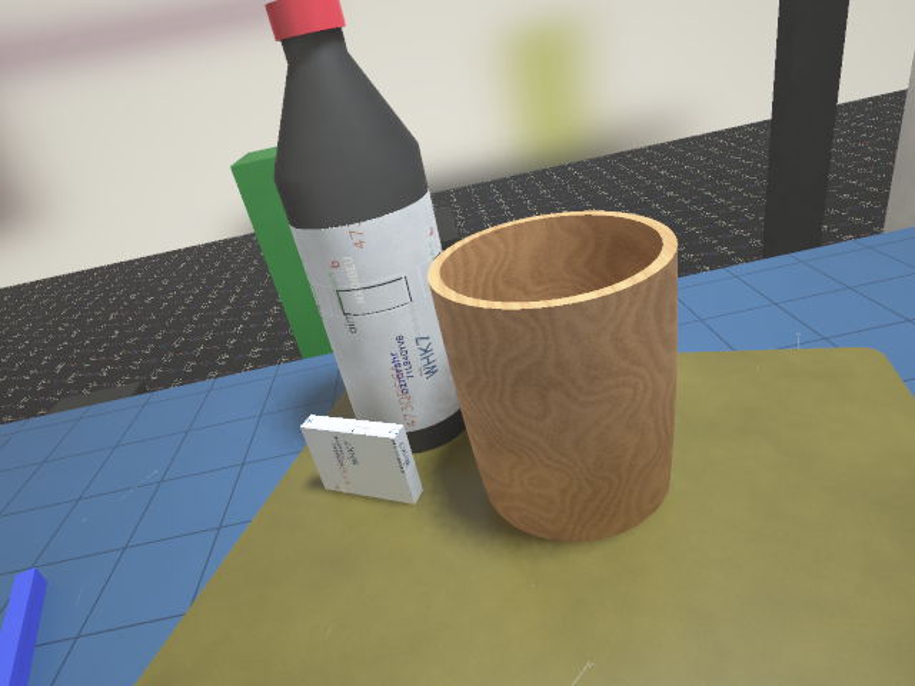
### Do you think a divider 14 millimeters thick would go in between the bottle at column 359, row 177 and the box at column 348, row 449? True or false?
true

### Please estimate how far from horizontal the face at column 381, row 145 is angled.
approx. 63°

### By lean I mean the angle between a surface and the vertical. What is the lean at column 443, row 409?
approx. 0°

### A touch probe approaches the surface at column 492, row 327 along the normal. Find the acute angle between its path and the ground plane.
approx. 0°

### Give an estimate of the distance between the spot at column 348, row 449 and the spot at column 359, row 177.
approx. 123 millimeters

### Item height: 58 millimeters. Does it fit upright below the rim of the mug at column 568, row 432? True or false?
true

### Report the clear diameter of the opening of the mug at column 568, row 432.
approx. 84 millimeters

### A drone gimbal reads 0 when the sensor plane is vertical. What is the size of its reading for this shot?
approx. 28°

